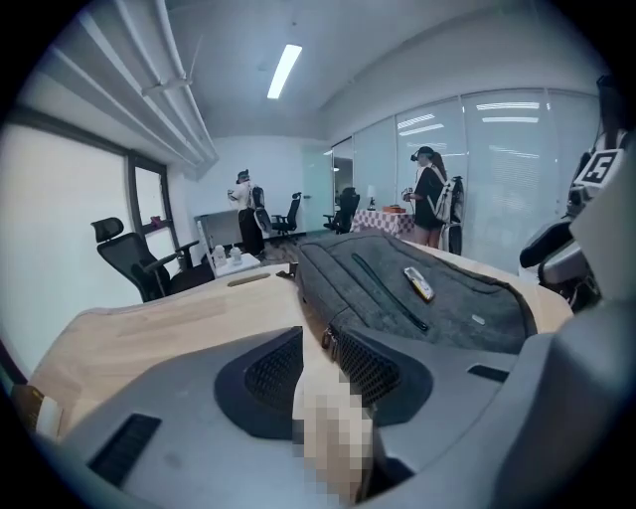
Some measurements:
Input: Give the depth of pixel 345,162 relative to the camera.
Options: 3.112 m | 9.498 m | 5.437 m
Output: 3.112 m
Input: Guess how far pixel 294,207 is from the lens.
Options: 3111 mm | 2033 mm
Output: 3111 mm
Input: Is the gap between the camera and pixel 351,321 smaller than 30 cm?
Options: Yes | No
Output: Yes
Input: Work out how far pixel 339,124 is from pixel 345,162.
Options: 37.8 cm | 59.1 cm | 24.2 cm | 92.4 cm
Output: 92.4 cm
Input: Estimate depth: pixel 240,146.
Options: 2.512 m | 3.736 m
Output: 2.512 m
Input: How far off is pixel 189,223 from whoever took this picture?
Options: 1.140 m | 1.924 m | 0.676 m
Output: 1.924 m
